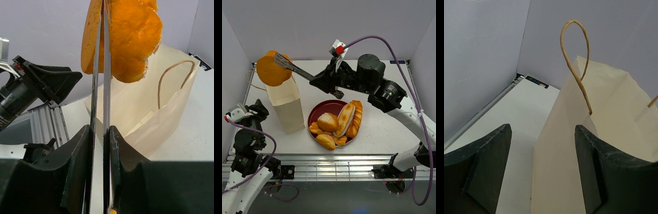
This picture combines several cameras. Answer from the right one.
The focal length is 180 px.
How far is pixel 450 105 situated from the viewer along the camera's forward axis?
1.481ft

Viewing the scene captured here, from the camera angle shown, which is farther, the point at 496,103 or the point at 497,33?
the point at 496,103

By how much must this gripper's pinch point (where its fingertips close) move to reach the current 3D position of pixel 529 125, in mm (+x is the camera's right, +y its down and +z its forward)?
(-65, 44, 437)

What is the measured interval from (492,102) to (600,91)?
1.397 feet

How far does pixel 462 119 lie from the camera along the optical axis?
1.748 feet

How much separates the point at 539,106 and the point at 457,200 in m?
0.605

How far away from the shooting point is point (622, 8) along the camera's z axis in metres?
0.560

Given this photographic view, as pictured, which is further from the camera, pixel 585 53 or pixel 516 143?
pixel 585 53

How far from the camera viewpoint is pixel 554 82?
78.8 centimetres

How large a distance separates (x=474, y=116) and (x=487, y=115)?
5.6cm

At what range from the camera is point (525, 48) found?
2.416 feet

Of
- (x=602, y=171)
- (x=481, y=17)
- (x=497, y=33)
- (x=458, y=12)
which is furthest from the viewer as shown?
(x=497, y=33)

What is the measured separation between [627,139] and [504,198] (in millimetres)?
302

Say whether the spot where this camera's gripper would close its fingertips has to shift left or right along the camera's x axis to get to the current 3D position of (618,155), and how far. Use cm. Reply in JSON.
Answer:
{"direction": "right", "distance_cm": 3.8}

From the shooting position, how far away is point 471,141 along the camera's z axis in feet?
1.574

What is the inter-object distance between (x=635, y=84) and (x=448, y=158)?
1.121 feet

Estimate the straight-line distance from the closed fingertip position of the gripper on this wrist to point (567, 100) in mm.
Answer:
163

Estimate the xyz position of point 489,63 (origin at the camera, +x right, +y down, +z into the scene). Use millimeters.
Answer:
(-191, -135, 543)

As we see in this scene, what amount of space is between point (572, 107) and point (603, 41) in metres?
0.457

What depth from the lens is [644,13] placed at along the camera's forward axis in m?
0.551

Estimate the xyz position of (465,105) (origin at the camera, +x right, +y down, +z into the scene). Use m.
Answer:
(-0.254, -0.005, 0.515)

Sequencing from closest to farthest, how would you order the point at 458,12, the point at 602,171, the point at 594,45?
the point at 602,171 → the point at 458,12 → the point at 594,45

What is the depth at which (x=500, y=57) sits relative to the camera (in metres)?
0.593

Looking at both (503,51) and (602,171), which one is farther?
(503,51)

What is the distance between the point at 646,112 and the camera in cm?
30.1

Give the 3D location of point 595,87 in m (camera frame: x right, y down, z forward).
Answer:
(0.094, -0.042, 0.374)

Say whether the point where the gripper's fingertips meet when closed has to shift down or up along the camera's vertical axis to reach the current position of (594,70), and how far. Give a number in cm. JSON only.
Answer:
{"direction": "up", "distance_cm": 9.3}
